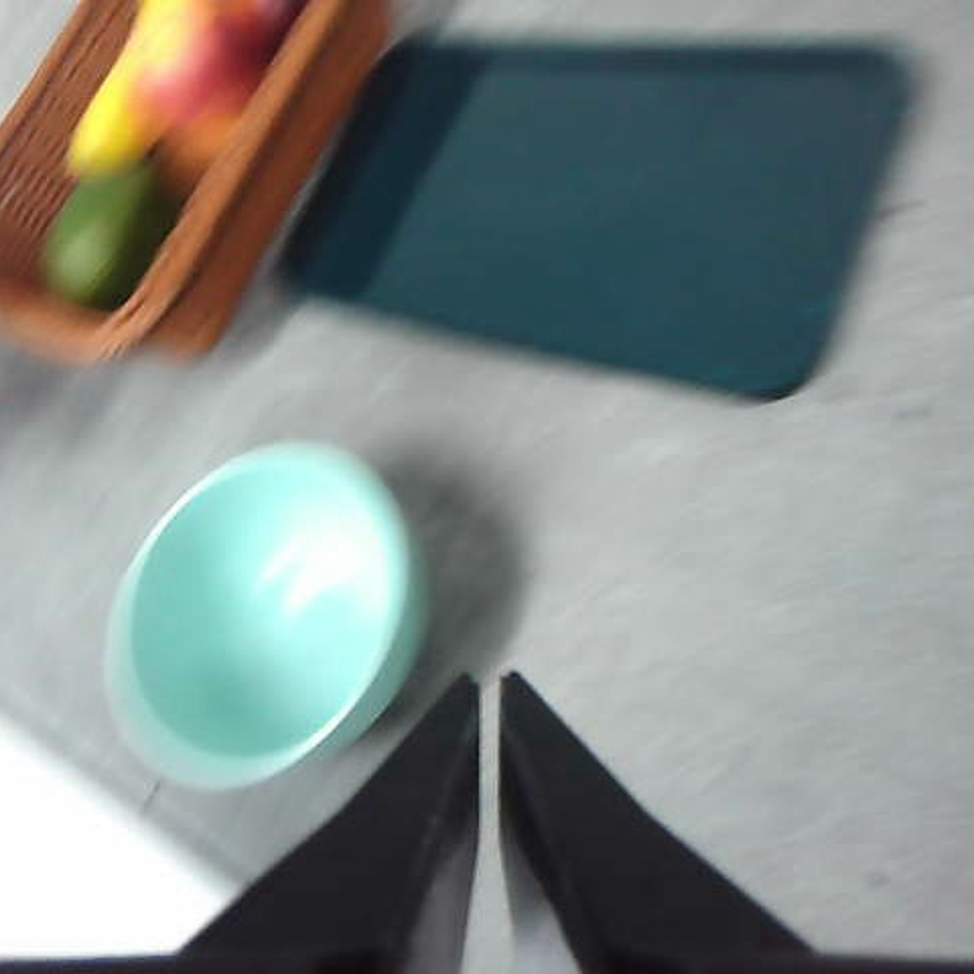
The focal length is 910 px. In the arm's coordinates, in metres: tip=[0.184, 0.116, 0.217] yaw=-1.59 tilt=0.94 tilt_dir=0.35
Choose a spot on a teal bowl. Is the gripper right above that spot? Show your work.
Teal bowl: pixel (262, 611)
Going straight down, the gripper lands at: (766, 855)
Offset right in the picture: about -0.188 m
Offset up in the picture: about 0.097 m
Picture right, in the arm's axes = (cos(yaw), sin(yaw)) = (cos(-1.59), sin(-1.59)) = (-0.019, -1.000)
Picture up, in the arm's axes = (-sin(yaw), cos(yaw)) = (1.000, -0.019)
Move = offset right * picture right + offset up * picture up = -0.188 * (-0.019, -1.000) + 0.097 * (1.000, -0.019) = (0.101, 0.186) m
Target = tip + move = (0.184, 0.116) + (0.101, 0.186) = (0.285, 0.302) m
Distance to move = sqrt(0.101^2 + 0.186^2) = 0.212 m
Lined up (within 0.02 m)? 0.212 >= 0.02, so no
